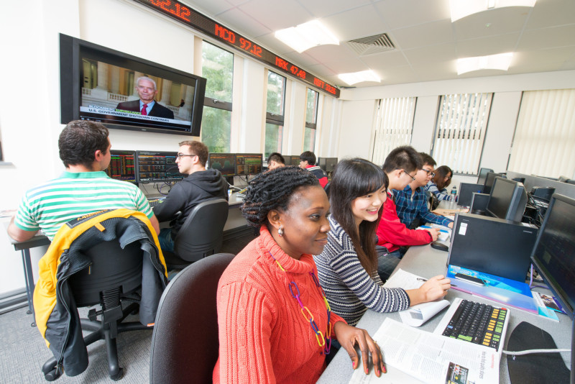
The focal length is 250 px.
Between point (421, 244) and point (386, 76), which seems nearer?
point (421, 244)

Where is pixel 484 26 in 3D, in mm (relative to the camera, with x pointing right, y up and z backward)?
(2393, 2001, -2980)

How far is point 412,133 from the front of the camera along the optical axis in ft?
18.9

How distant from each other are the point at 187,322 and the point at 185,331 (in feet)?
0.07

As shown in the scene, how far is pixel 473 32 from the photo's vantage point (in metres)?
3.11

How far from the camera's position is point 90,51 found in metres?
2.10

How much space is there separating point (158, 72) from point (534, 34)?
456cm

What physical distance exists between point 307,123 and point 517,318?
5003 mm

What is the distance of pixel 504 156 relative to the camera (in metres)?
4.94

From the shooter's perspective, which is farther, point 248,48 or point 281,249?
point 248,48

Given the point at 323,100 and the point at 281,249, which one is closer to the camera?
the point at 281,249

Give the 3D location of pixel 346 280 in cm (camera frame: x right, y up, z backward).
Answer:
(23, -35, -97)

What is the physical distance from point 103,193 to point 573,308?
1979mm

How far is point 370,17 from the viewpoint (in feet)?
9.65

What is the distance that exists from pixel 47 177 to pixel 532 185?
15.6ft

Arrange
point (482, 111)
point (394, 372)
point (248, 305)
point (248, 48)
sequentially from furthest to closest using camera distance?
point (482, 111)
point (248, 48)
point (394, 372)
point (248, 305)

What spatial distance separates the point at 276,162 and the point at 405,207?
5.98 ft

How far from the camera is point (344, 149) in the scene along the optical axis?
6590 millimetres

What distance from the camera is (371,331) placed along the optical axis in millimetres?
815

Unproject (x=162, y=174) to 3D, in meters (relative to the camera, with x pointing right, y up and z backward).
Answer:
(-1.28, 0.18, -2.52)

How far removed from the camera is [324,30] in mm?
3359

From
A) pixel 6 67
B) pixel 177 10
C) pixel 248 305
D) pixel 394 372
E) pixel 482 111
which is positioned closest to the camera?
pixel 248 305

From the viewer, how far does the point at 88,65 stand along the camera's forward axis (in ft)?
6.94
